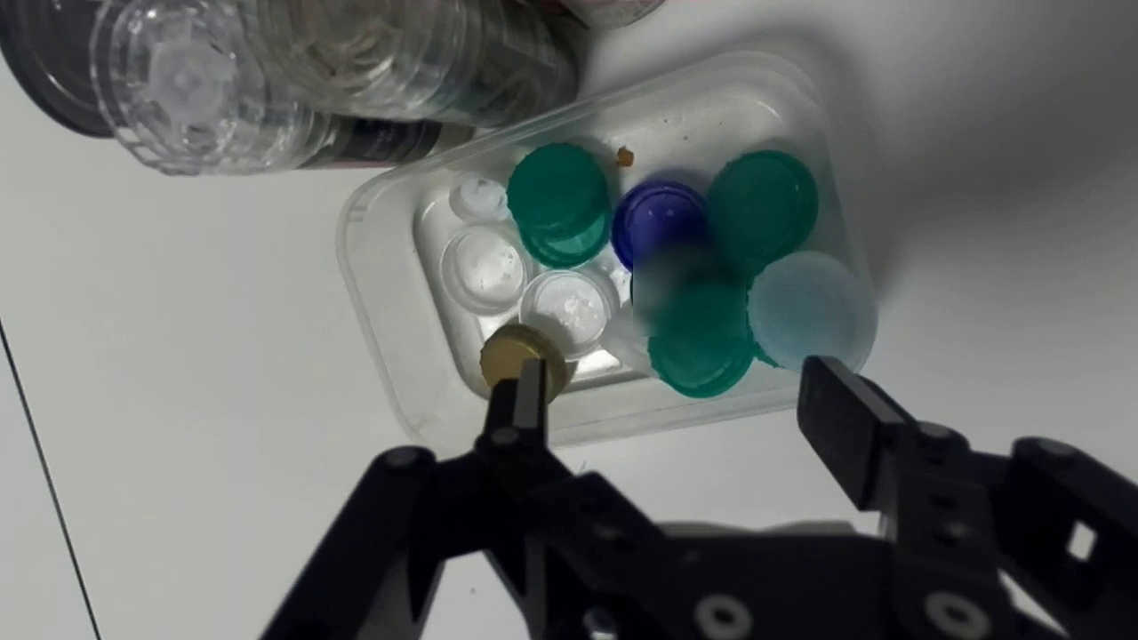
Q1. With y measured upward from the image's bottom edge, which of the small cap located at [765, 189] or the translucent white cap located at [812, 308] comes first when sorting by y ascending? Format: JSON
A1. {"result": "the translucent white cap"}

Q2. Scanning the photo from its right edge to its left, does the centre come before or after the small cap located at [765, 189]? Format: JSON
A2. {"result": "after"}

